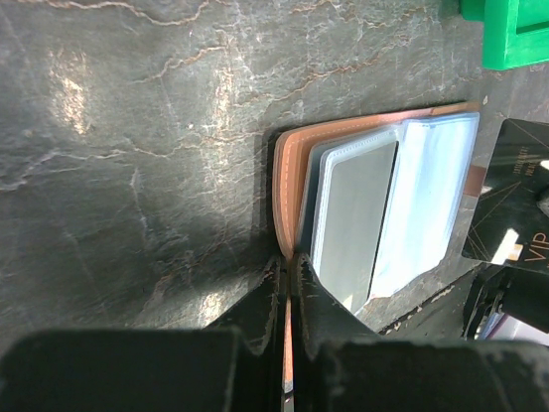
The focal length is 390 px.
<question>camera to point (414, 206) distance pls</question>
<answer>Approx. 20.7 cm</answer>
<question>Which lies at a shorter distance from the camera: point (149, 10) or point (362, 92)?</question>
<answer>Point (149, 10)</answer>
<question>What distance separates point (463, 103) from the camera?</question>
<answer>Approx. 21.6 cm</answer>
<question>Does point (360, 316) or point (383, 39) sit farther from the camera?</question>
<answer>Point (360, 316)</answer>
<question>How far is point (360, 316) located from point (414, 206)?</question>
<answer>Approx. 7.0 cm</answer>
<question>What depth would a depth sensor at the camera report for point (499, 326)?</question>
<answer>Approx. 46.9 cm</answer>
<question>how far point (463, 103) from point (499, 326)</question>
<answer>Approx. 37.3 cm</answer>
